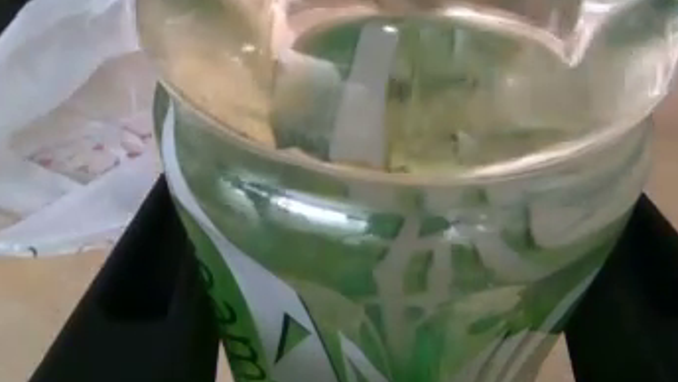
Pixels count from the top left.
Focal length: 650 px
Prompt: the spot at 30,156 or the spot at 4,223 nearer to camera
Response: The spot at 4,223.

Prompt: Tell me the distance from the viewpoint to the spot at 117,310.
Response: 8.2 centimetres.

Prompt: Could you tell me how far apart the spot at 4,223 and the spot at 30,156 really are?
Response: 9.7 centimetres.

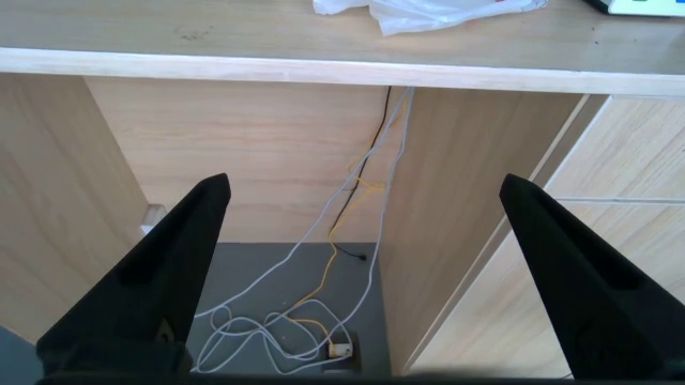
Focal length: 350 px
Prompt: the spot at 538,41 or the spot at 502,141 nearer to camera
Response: The spot at 538,41.

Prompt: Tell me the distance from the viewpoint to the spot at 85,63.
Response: 27.2 centimetres.

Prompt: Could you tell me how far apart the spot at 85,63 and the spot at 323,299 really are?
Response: 97.0 centimetres.

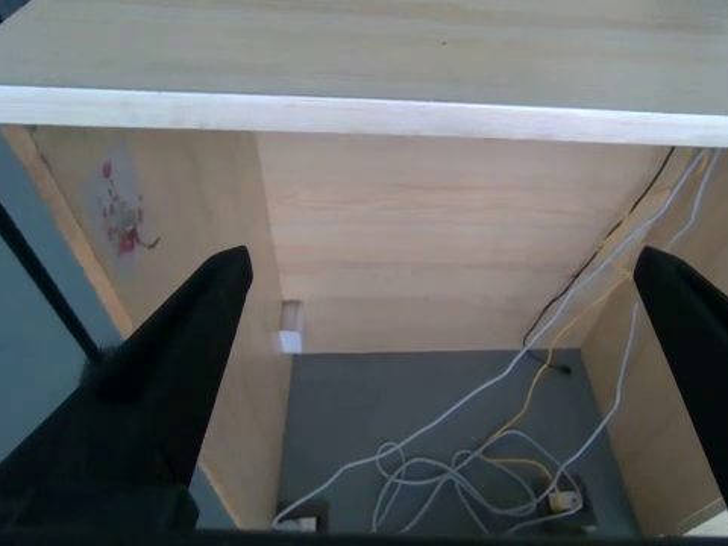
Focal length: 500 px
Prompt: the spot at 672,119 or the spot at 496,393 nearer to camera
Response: The spot at 672,119.

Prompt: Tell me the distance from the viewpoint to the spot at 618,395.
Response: 106.0 centimetres.

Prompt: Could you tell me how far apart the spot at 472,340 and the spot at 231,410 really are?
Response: 69.6 centimetres.

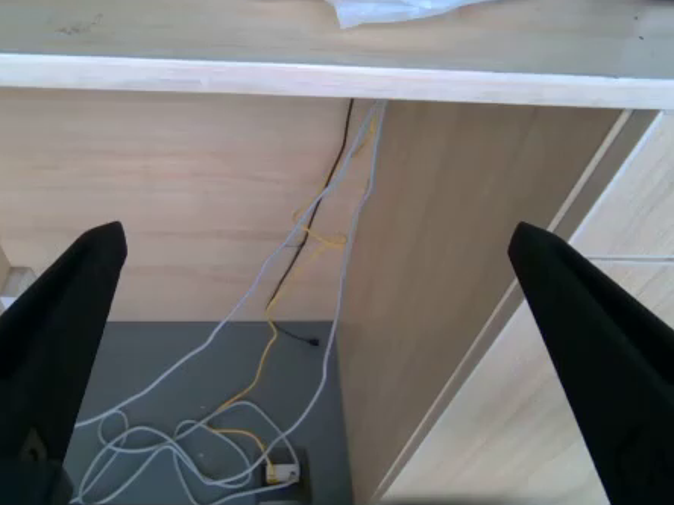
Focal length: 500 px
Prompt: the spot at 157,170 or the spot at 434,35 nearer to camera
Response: The spot at 434,35.

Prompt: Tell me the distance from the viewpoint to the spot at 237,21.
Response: 28.7 centimetres.

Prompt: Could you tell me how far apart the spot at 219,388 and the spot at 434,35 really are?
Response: 98.3 centimetres.

